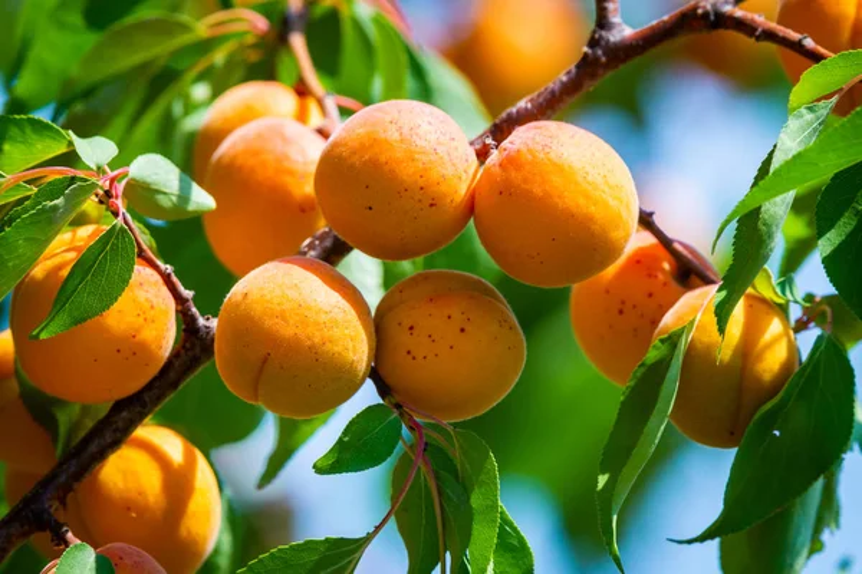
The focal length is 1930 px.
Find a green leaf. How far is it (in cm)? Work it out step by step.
Pixel: (640, 426)
Opposite edges: (605, 544), (697, 317)
Size in the image = sqrt((697 - 605)^2 + (544 - 317)^2) = 245 px
Real size ≈ 6.7 cm
Depth = focal length * real size / size in the image = 1930 * 6.7 / 245 = 52.8 cm
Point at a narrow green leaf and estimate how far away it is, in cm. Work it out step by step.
Pixel: (765, 215)
Opposite edges: (719, 330), (813, 104)
Size in the image = sqrt((813 - 719)^2 + (330 - 104)^2) = 245 px
Real size ≈ 6.5 cm
Depth = focal length * real size / size in the image = 1930 * 6.5 / 245 = 51.2 cm
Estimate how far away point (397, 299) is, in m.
0.546
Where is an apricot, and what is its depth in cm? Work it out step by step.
Pixel: (94, 340)
Opposite edges: (12, 297), (164, 359)
Size in the image = sqrt((164 - 12)^2 + (359 - 297)^2) = 164 px
Real size ≈ 4.7 cm
Depth = focal length * real size / size in the image = 1930 * 4.7 / 164 = 55.3 cm
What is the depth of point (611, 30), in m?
0.596
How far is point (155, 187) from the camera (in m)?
0.549
